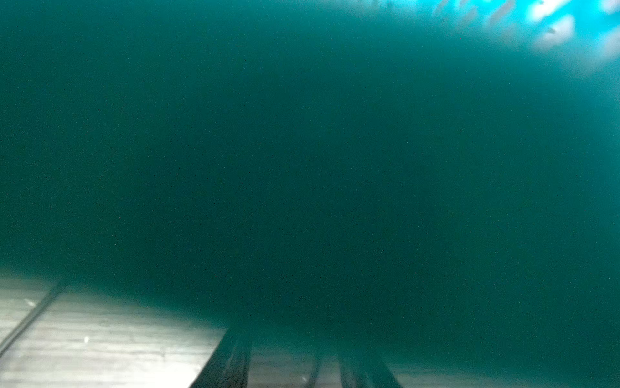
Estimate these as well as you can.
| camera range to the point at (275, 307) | 97 mm. |
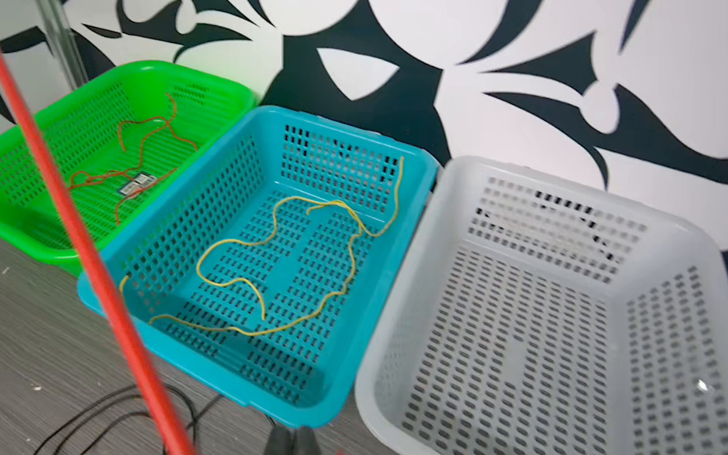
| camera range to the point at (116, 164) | 558 mm. |
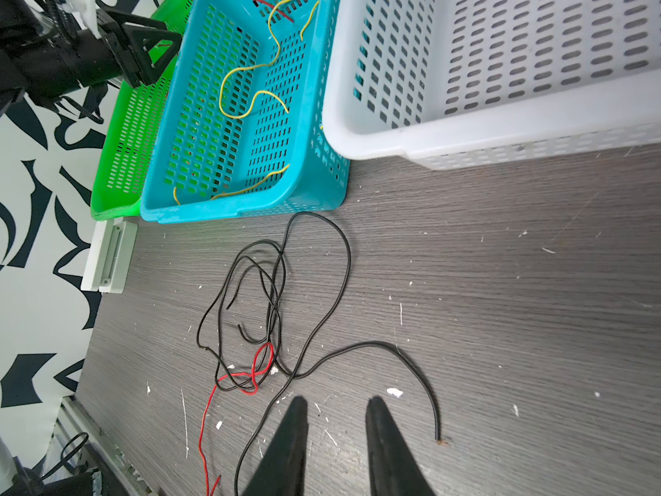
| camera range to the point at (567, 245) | 172 mm. |
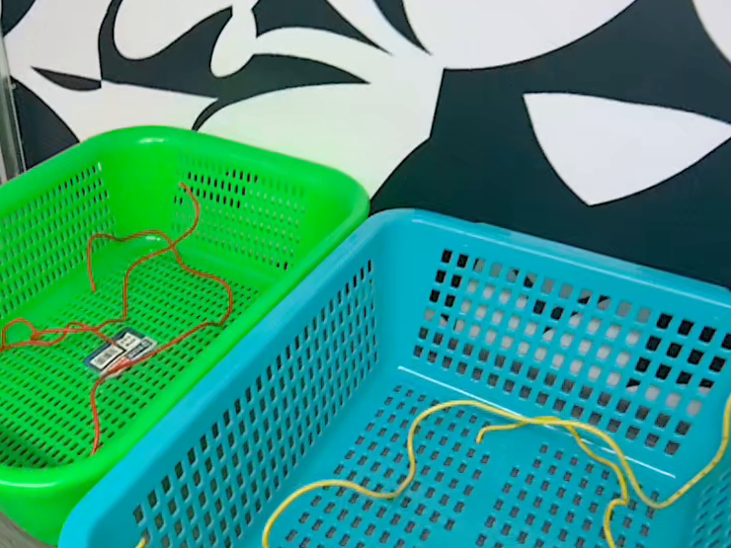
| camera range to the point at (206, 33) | 590 mm. |
